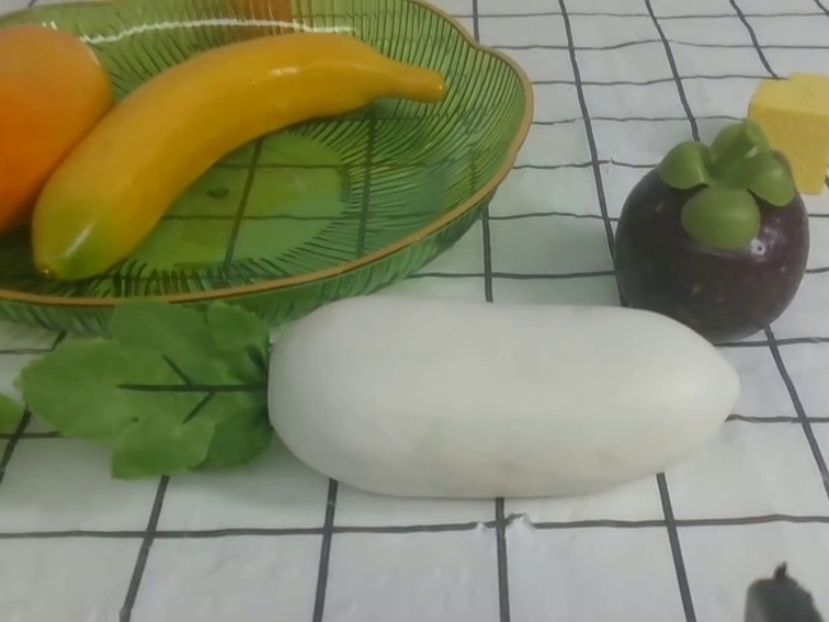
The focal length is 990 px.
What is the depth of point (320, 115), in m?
0.452
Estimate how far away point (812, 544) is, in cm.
27.5
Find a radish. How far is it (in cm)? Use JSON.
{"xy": [436, 397], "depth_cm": 25.9}
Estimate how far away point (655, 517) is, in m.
0.282
